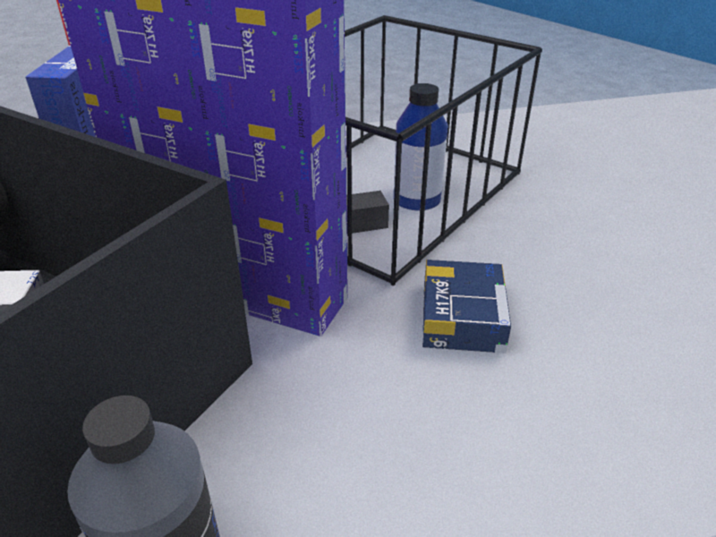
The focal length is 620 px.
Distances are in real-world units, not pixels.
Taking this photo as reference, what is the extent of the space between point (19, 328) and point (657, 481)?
40.2 centimetres

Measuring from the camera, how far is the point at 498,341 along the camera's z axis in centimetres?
51.0

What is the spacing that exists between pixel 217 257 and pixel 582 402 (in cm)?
29.3

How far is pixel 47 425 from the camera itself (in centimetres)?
34.0

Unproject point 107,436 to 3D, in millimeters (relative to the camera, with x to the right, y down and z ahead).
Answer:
(-114, 77, 285)

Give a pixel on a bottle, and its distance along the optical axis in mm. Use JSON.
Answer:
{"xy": [139, 477], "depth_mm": 294}

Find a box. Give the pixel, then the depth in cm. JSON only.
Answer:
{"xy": [465, 306], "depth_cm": 51.8}

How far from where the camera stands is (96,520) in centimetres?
29.3

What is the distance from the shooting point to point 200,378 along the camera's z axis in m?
0.450

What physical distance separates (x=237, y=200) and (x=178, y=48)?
11.6cm

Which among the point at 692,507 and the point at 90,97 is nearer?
the point at 692,507

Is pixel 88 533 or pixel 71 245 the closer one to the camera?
pixel 88 533

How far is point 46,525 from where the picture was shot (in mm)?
363

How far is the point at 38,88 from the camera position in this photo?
1.881 feet

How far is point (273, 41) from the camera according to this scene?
15.43 inches

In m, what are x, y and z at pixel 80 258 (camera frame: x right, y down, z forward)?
(-0.245, -0.009, 0.550)

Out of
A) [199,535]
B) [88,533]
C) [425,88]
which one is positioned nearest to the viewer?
[88,533]

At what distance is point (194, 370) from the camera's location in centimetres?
44.1

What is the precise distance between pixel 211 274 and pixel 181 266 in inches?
1.28
